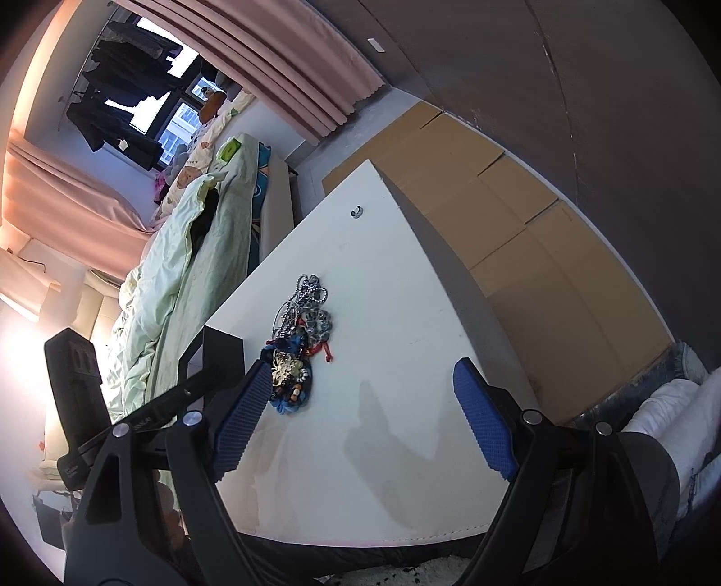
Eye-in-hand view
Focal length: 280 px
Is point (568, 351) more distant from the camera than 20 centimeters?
yes
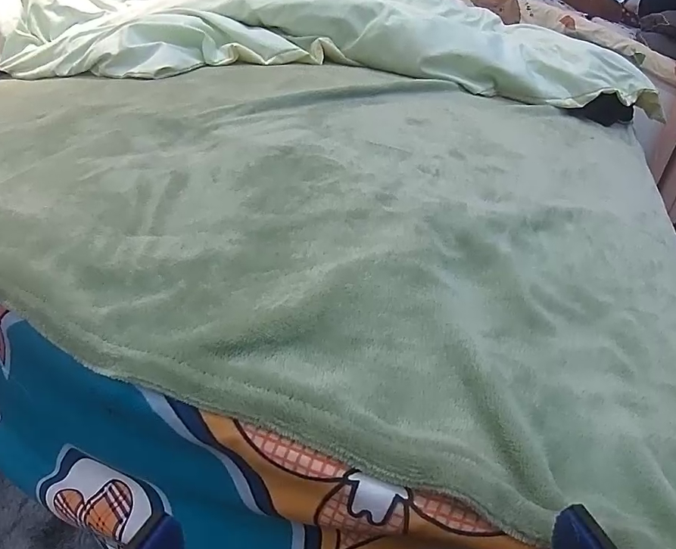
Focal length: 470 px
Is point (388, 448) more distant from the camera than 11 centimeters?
yes
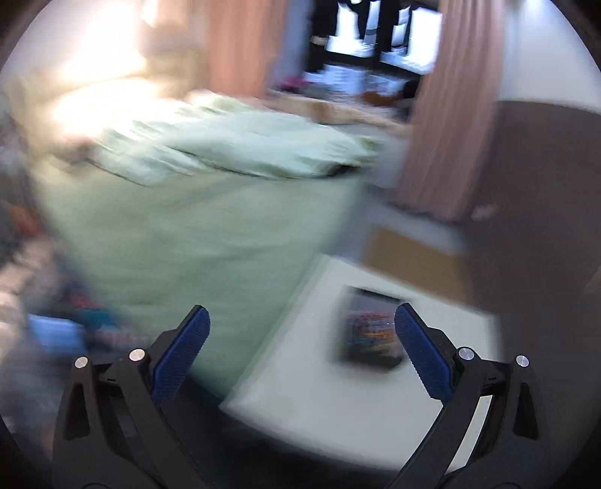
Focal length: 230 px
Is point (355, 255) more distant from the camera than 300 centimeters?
no
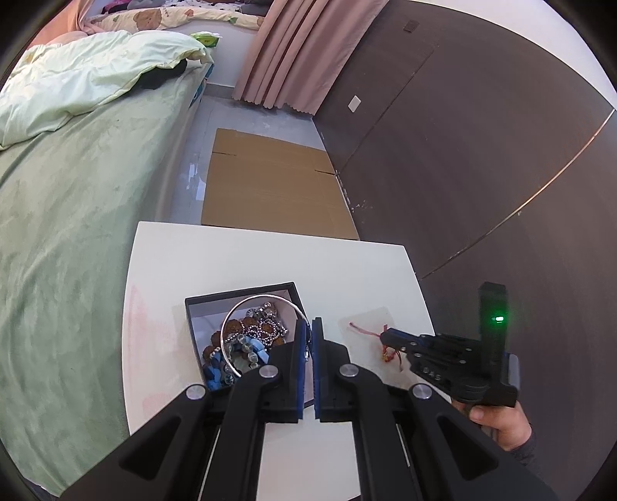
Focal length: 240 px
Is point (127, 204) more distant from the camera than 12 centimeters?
yes
